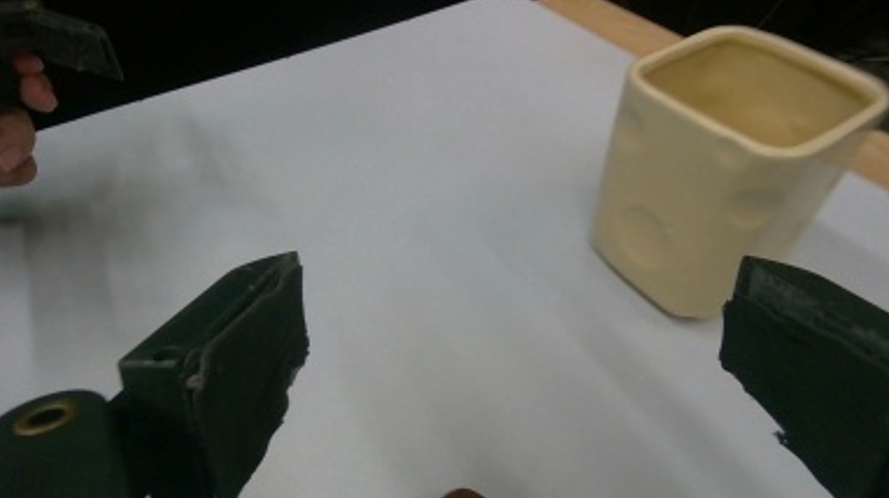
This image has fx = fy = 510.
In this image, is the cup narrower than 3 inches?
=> No
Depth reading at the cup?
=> 9.8 inches
